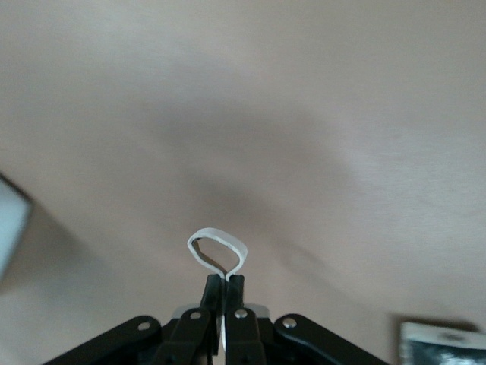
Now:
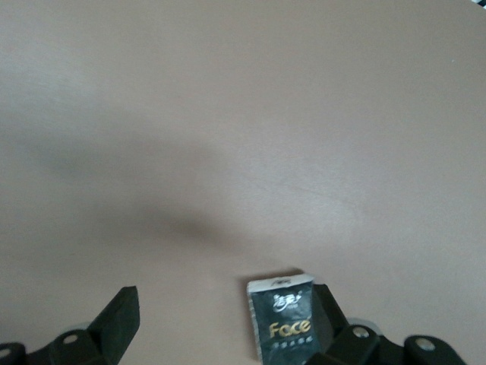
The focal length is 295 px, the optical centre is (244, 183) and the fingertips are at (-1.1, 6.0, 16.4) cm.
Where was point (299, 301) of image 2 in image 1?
out of view
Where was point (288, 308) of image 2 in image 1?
out of view
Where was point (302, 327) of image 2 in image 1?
out of view
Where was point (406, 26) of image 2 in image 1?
out of view
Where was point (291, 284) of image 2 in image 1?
[467, 345]
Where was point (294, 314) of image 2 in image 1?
out of view
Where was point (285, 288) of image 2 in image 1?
[458, 348]
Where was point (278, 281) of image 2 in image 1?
[447, 335]
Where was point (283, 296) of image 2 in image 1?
[455, 359]
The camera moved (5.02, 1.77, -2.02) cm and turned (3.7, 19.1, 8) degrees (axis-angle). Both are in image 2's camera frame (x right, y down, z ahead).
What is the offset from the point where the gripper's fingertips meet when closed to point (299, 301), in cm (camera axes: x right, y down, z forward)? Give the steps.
In image 1: out of view, so can't triangulate
Depth by eye: about 23.1 cm
Right of the camera = (x - centre x) * depth / focal length = (299 - 244) * 23.1 / 295 = 4.3 cm
Down from the camera = (y - centre y) * depth / focal length = (301 - 183) * 23.1 / 295 = 9.2 cm
Offset = (right, down, depth) - fingertips = (4.3, 9.2, 23.1) - (-1.1, 6.0, 16.4) = (5.4, 3.2, 6.7) cm
Between the fingers? no
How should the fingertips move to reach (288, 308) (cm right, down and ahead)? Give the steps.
In image 1: out of view, so can't triangulate
Depth by eye: about 23.0 cm
Right of the camera = (x - centre x) * depth / focal length = (288 - 244) * 23.0 / 295 = 3.4 cm
Down from the camera = (y - centre y) * depth / focal length = (308 - 183) * 23.0 / 295 = 9.7 cm
Offset = (right, down, depth) - fingertips = (3.4, 9.7, 23.0) - (-1.1, 6.0, 16.4) = (4.5, 3.7, 6.6) cm
Between the fingers? no
